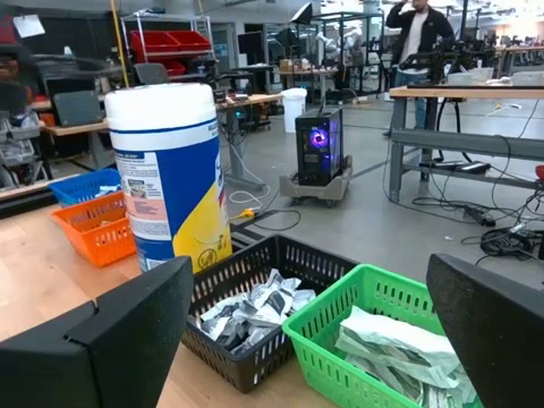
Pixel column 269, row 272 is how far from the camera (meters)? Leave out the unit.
0.40
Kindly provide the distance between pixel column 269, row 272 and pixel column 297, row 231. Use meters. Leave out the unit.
1.99
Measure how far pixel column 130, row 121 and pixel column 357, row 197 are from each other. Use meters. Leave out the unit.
2.63
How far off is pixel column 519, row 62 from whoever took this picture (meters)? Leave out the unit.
2.93
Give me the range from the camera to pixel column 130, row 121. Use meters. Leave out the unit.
0.33
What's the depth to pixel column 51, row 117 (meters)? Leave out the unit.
2.02
